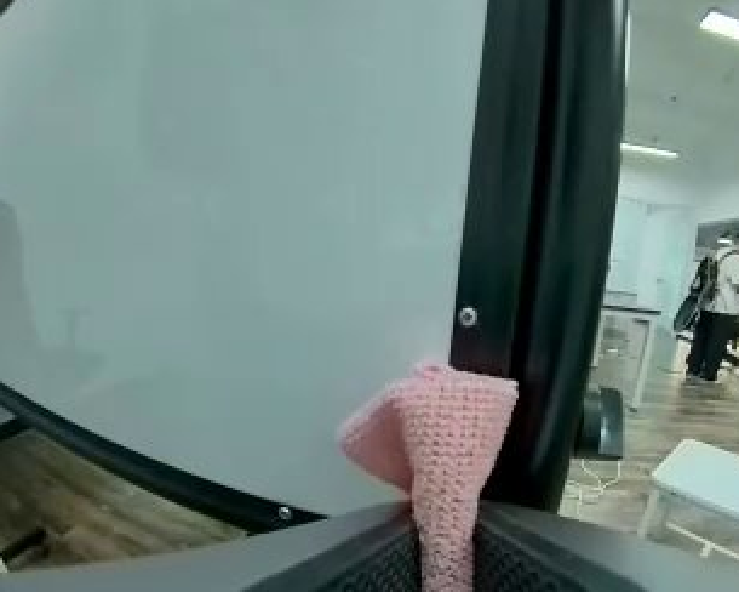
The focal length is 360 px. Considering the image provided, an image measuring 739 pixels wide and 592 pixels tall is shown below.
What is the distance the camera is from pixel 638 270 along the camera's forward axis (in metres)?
4.246

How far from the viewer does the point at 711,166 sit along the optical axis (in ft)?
11.215

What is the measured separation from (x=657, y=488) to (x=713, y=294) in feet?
11.127

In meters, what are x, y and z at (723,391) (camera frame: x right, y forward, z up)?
(3.208, 2.311, -0.848)

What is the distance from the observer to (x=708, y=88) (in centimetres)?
282.3

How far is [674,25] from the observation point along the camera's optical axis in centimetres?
231.2

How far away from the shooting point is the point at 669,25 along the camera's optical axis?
7.717ft

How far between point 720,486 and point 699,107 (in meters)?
5.058

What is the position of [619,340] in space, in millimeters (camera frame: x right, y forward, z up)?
(2791, 3485, -478)

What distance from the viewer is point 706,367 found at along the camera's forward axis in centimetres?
267.1

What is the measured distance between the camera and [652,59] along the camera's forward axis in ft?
9.621

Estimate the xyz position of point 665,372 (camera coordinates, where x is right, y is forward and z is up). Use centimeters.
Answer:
(296.1, 288.5, -74.7)

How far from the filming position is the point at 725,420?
5.831ft

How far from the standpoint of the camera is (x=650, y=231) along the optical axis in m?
4.234

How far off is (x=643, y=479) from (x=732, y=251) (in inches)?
120.37
